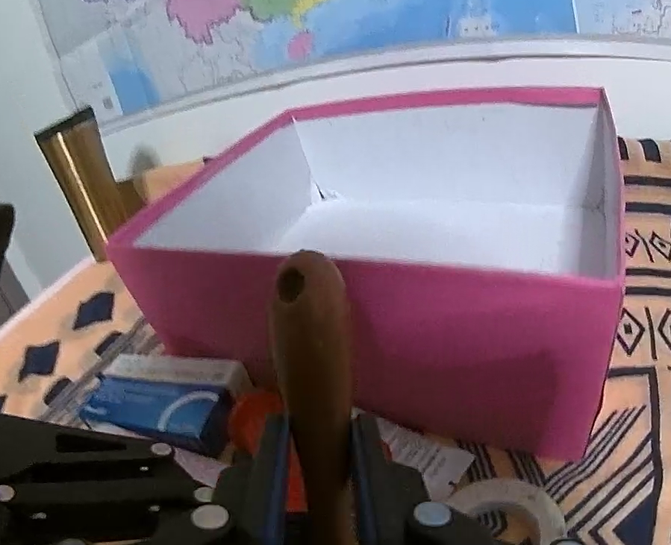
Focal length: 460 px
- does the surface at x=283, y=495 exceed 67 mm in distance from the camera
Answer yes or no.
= yes
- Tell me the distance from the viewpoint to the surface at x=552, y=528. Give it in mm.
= 149
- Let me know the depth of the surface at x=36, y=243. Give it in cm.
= 112.9
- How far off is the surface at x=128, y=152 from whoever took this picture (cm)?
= 68.2
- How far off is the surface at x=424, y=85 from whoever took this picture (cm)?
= 40.8
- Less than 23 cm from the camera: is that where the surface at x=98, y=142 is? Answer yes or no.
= no
